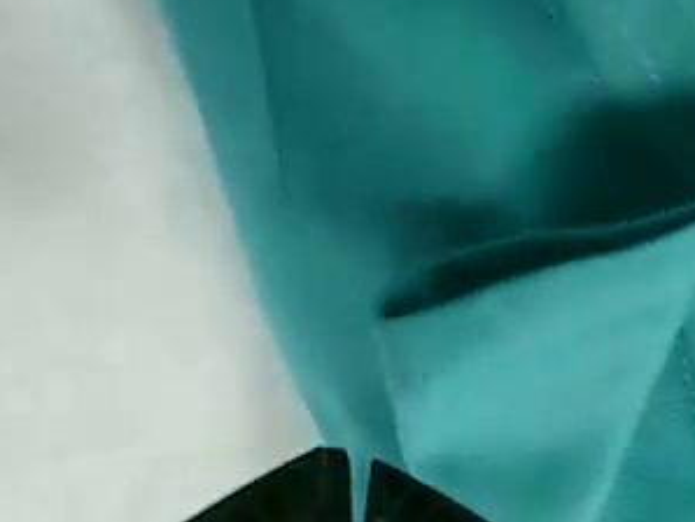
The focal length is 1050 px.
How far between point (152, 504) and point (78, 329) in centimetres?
3.4

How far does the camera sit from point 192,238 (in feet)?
0.55

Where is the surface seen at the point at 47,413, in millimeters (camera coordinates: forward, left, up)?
(174, 49, -25)

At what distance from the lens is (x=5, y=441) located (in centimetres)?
17.4

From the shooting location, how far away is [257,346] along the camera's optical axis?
0.569ft

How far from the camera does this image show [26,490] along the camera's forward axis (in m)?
0.18

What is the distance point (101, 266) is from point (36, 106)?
2.6cm

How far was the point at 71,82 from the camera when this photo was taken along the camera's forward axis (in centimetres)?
15.8

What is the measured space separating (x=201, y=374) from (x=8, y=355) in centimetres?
3.0

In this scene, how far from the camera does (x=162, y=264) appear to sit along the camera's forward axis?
0.17 meters

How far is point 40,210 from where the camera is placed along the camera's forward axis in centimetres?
16.4

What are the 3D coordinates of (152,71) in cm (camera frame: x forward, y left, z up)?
(15.9, 2.8, 2.8)

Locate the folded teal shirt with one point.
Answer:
(621, 173)

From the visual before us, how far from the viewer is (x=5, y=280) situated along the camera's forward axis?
0.17 metres
